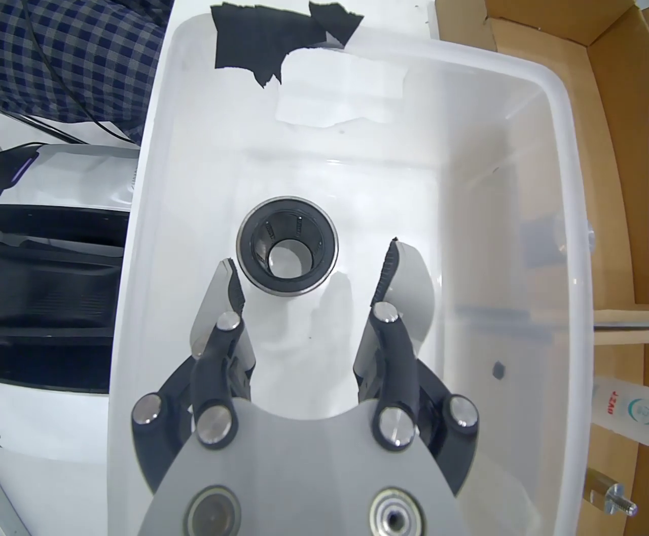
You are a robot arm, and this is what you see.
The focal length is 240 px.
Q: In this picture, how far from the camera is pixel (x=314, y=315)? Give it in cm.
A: 18.4
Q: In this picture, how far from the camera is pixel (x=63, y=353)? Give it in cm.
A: 44.4
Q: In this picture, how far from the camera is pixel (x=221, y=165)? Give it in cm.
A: 19.0
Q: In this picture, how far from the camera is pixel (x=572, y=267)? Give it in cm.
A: 10.0
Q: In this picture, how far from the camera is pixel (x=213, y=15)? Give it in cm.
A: 10.1
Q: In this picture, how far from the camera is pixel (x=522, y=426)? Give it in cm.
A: 11.3
